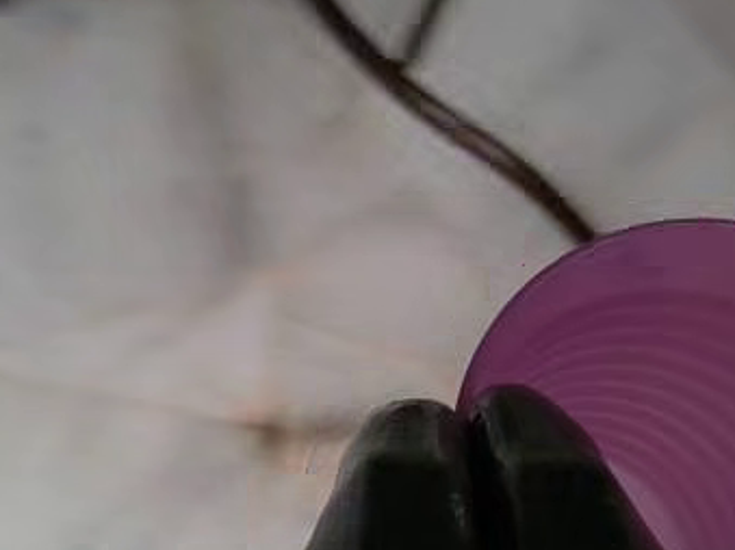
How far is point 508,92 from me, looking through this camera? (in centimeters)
83.0 cm.
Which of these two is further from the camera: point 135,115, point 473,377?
Point 135,115.
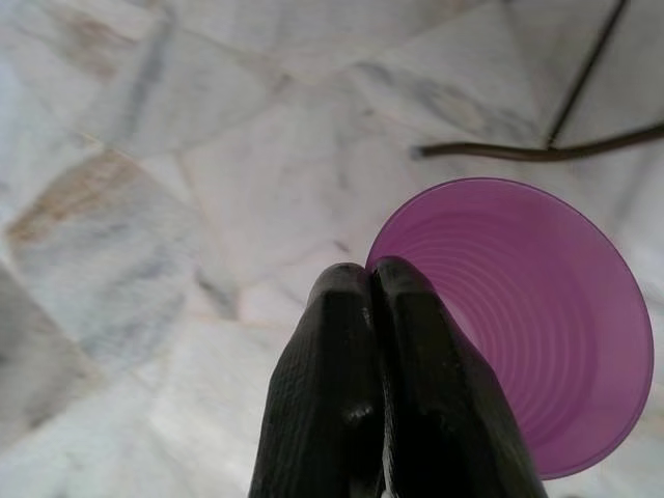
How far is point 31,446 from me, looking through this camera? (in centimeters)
76.2 cm.
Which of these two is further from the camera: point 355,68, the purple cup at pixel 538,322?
Point 355,68.
